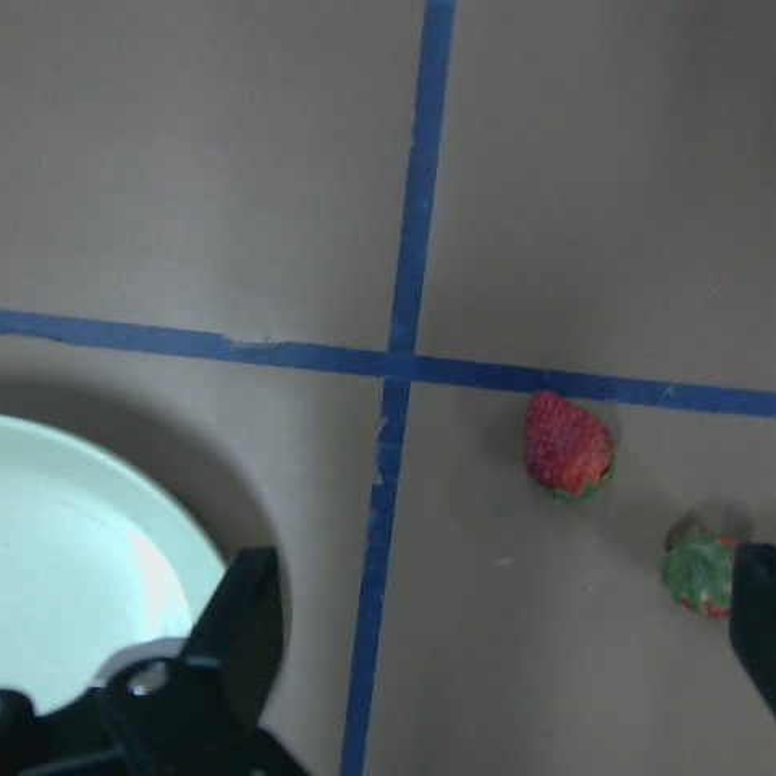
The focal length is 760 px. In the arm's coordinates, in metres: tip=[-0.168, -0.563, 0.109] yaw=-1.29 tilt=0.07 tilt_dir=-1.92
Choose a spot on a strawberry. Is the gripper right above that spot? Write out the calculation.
Strawberry: at (568, 437)
Where the gripper would land: (467, 407)
Offset right in the picture: about 0.033 m
Offset up in the picture: about -0.004 m
Picture right, in the arm's axes = (cos(yaw), sin(yaw)) = (cos(-1.29), sin(-1.29)) = (0.277, -0.961)
Picture up, in the arm's axes = (-sin(yaw), cos(yaw)) = (0.961, 0.277)
Move = offset right * picture right + offset up * picture up = 0.033 * (0.277, -0.961) + (-0.004) * (0.961, 0.277) = (0.005, -0.033) m
New position = tip + move = (-0.168, -0.563) + (0.005, -0.033) = (-0.163, -0.596) m
Distance to move = sqrt(0.005^2 + (-0.033)^2) = 0.033 m
Lined up (within 0.02 m)? 0.033 >= 0.02, so no
